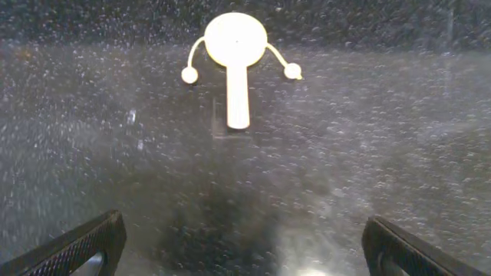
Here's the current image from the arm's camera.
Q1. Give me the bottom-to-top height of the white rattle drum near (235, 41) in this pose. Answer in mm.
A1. Its top is 16 mm up.

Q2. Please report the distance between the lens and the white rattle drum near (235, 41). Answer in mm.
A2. Around 198 mm.

